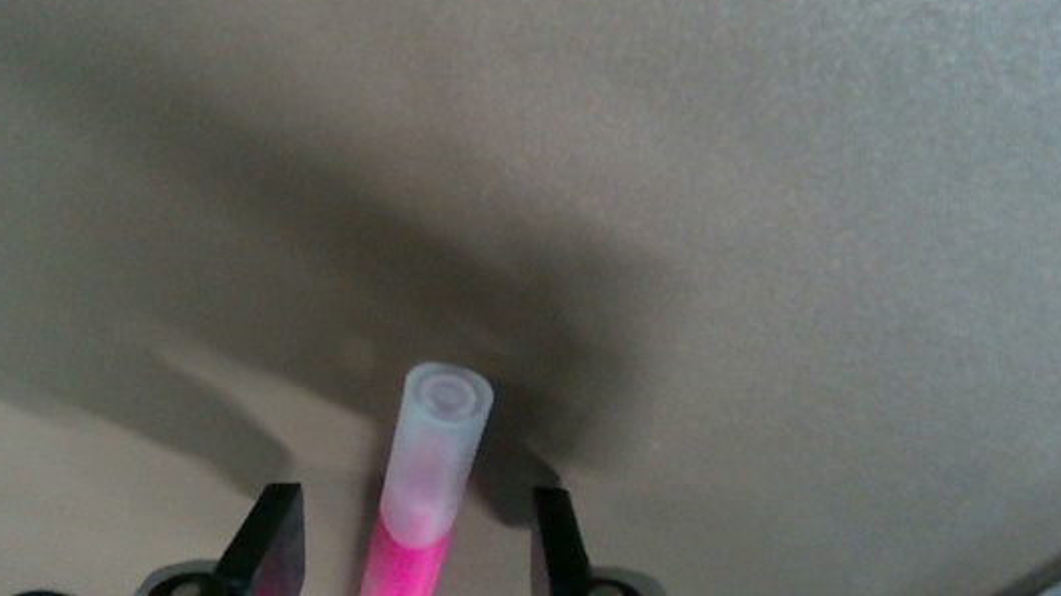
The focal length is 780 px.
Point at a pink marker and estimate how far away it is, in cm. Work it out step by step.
Pixel: (404, 592)
Endpoints: (370, 546), (443, 562)
Size in pixels = √((443 − 370)² + (562 − 546)²) = 75 px
Real size ≈ 1.5 cm
Distance = focal length × real size / size in pixels = 780 × 1.5 / 75 = 15.6 cm
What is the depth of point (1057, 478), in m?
0.133
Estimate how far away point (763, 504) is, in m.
0.145
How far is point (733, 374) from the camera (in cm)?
12.7
